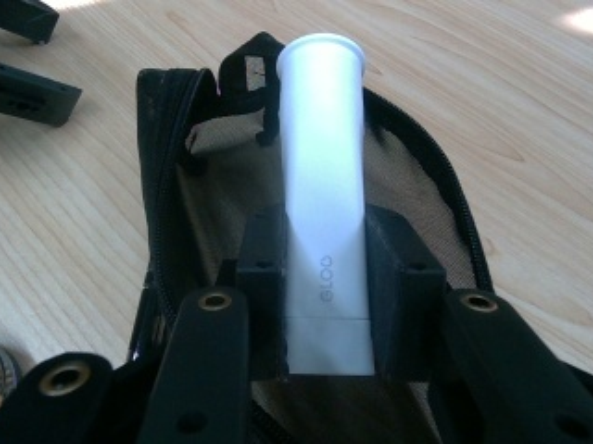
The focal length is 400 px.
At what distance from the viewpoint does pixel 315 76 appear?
0.126 m

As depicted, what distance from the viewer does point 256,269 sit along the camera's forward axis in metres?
0.077

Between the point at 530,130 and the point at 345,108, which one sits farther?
the point at 530,130

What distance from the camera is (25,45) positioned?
252 mm

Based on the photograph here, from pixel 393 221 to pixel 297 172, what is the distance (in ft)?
0.098

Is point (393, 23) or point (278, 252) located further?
point (393, 23)

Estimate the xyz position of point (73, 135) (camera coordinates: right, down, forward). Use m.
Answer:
(-0.123, -0.047, 0.216)

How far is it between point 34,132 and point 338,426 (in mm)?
214

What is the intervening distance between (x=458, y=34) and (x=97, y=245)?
0.269 metres

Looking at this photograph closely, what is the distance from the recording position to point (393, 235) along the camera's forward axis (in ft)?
0.294

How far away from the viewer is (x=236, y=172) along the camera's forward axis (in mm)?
207

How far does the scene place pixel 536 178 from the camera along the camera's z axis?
0.221 meters

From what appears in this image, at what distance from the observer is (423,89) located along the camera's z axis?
252mm

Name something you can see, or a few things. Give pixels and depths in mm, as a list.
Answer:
- white plastic glue-stick tube (321, 167): 111 mm
- open pouch (171, 156): 122 mm

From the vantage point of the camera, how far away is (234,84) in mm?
180

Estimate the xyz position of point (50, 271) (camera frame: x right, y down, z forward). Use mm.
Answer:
(-110, 22, 176)

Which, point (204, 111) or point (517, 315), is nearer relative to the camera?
point (517, 315)

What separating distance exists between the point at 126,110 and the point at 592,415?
0.240 meters
